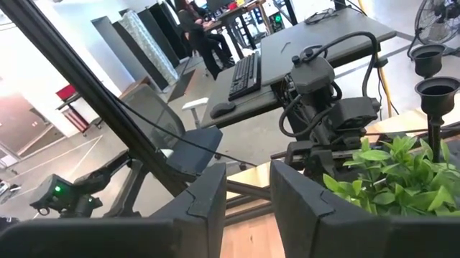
Sliding the plant at (x=406, y=185) straight sideways out of the frame, which way is the longer trip, left or right?
Left
If the black holder at (x=436, y=89) were pushed sideways toward the image's nearest edge, would it go left or right?
Right
